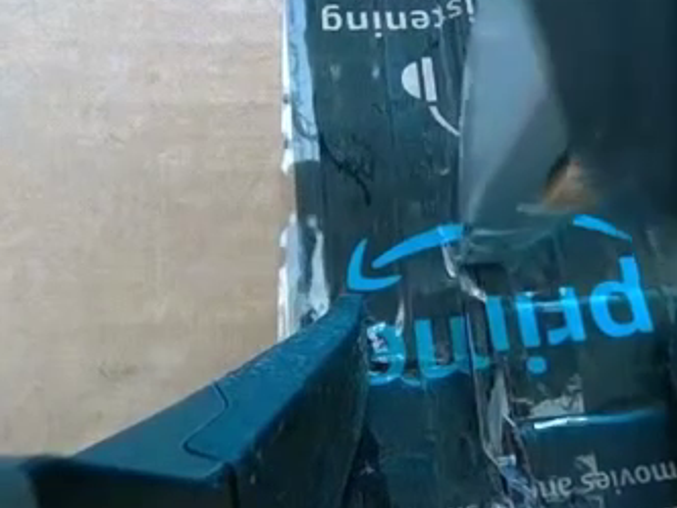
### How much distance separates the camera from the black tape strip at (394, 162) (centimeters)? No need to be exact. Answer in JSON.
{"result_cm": 12}

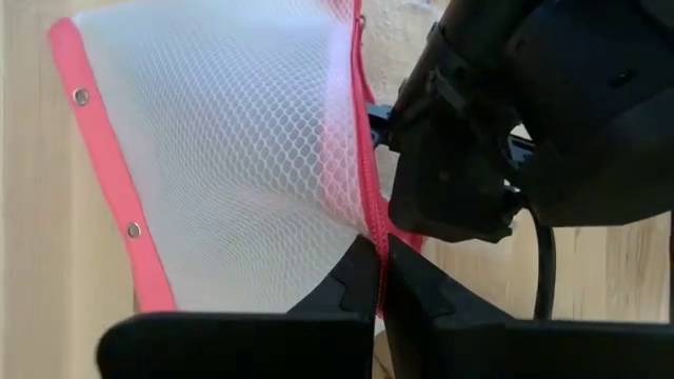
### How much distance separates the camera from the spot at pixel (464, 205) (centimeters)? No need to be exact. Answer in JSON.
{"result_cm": 17}

